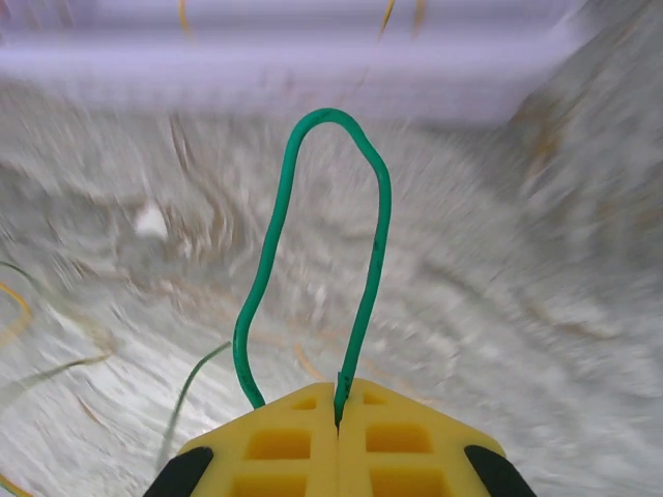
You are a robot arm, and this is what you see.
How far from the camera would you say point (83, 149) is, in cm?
23.8 cm from the camera.

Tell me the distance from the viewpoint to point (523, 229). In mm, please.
About 172 mm.

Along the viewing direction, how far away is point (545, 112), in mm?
173 mm.

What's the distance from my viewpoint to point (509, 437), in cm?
The camera is 16.8 cm from point (509, 437).

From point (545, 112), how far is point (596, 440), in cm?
Roughly 13.7 cm in a straight line.

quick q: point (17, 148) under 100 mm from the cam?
Nope.

